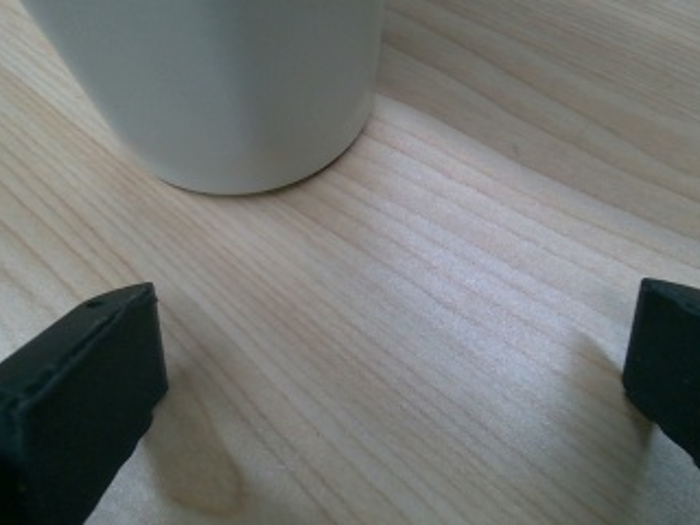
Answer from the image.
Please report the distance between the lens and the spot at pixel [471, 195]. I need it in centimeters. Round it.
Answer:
about 12 centimeters
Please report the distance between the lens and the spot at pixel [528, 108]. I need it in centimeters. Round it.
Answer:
about 13 centimeters
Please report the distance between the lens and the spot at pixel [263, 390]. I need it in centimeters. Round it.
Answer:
about 10 centimeters
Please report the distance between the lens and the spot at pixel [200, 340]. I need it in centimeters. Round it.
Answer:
about 10 centimeters
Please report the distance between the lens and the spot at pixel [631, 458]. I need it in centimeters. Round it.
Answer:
about 9 centimeters
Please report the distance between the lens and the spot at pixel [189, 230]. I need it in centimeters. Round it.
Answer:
about 11 centimeters
